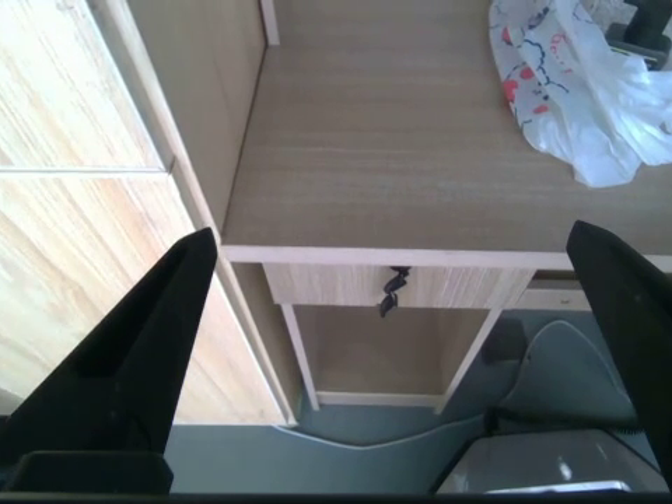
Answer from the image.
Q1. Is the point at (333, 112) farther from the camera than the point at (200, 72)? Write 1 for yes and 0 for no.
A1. 1

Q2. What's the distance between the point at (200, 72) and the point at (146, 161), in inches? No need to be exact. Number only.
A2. 4

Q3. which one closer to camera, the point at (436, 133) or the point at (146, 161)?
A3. point at (146, 161)

